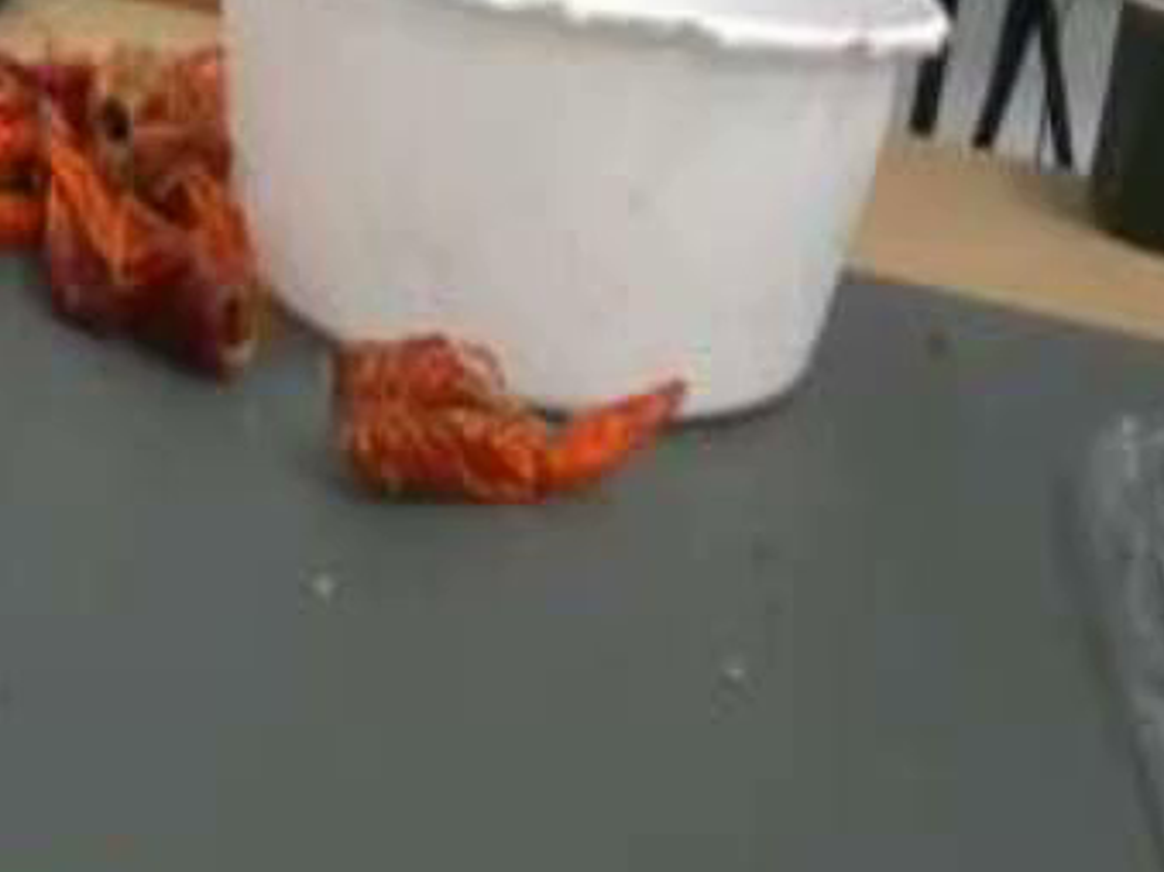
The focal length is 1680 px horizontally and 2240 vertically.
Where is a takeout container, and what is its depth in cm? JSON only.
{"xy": [557, 108], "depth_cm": 41.7}
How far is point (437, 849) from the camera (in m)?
0.299
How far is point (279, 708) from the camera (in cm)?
32.5
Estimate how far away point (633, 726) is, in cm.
34.1
